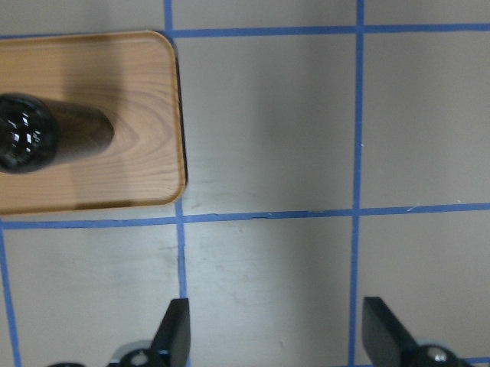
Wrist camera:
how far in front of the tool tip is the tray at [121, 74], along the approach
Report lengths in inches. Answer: 12.0 inches.
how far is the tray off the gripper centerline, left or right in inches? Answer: Left by 6.7 inches.
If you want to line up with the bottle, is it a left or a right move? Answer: Left.
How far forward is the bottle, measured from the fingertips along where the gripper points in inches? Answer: 5.9 inches.
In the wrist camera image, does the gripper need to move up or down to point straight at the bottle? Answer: Up.
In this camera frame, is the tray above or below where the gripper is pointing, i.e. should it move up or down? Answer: Up.
